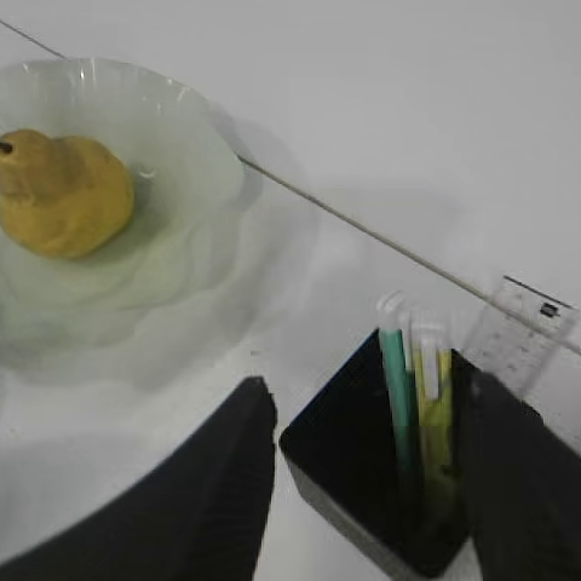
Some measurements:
- the yellow pear seen at [63, 190] left/right from fingers (metres; count right as positive): -0.160
- fingertip plane to the yellow pear seen at [63, 190] (metres): 0.220
